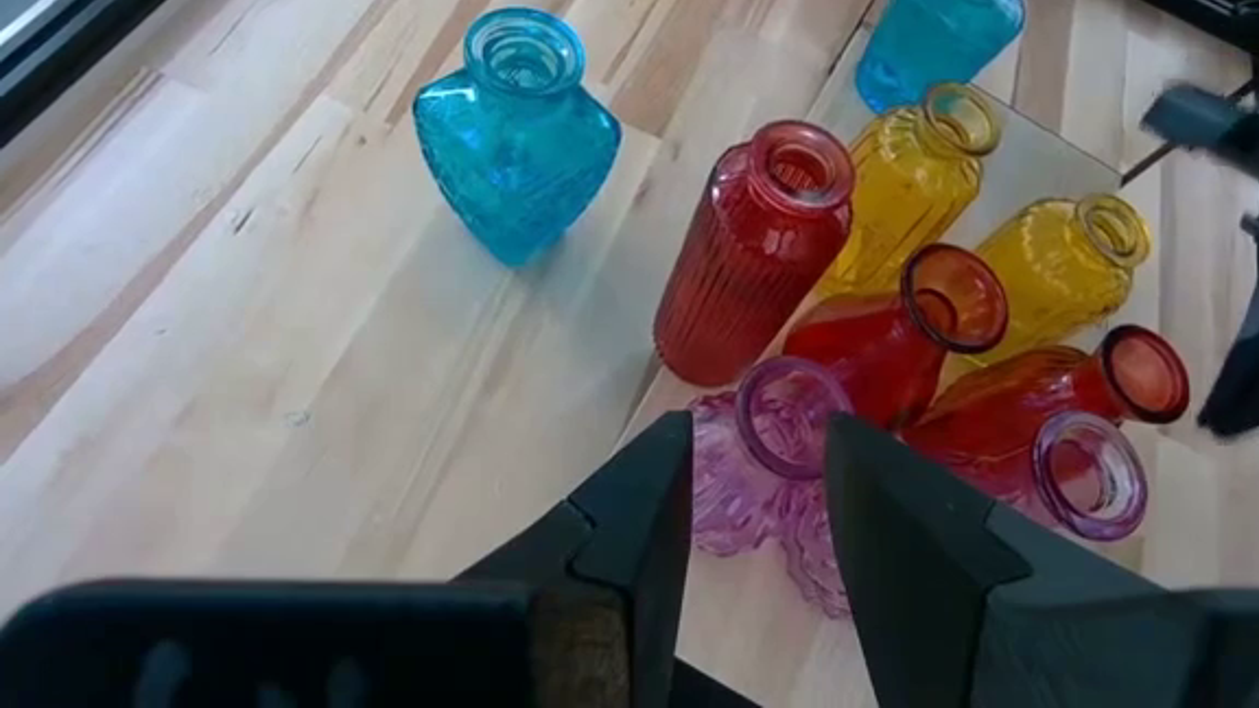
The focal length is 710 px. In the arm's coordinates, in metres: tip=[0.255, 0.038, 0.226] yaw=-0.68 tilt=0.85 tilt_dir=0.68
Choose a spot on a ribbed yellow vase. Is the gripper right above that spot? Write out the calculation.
Ribbed yellow vase: pixel (1065, 250)
Where the gripper would land: (602, 602)
Error right in the picture ≈ 0.174 m
Error up in the picture ≈ 0.132 m
Picture right, in the arm's axes = (cos(yaw), sin(yaw)) = (cos(-0.68), sin(-0.68)) = (0.778, -0.629)
Picture up, in the arm's axes = (-sin(yaw), cos(yaw)) = (0.629, 0.778)
Move = error right × picture right + error up × picture up = 0.174 × (0.778, -0.629) + 0.132 × (0.629, 0.778) = (0.218, -0.007) m
Target = tip + move = (0.255, 0.038) + (0.218, -0.007) = (0.473, 0.031) m
Length of the move = √(0.218² + (-0.007)²) = 0.218 m
Lined up (within 0.02 m)? 0.218 ≥ 0.02, so no
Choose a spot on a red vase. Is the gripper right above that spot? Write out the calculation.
Red vase: pixel (770, 226)
Where the gripper would land: (602, 602)
Error right in the picture ≈ 0.032 m
Error up in the picture ≈ 0.102 m
Picture right, in the arm's axes = (cos(yaw), sin(yaw)) = (cos(-0.68), sin(-0.68)) = (0.778, -0.629)
Picture up, in the arm's axes = (-sin(yaw), cos(yaw)) = (0.629, 0.778)
Move = error right × picture right + error up × picture up = 0.032 × (0.778, -0.629) + 0.102 × (0.629, 0.778) = (0.089, 0.059) m
Target = tip + move = (0.255, 0.038) + (0.089, 0.059) = (0.344, 0.097) m
Length of the move = √(0.089² + 0.059²) = 0.107 m
Lined up (within 0.02 m)? 0.107 ≥ 0.02, so no
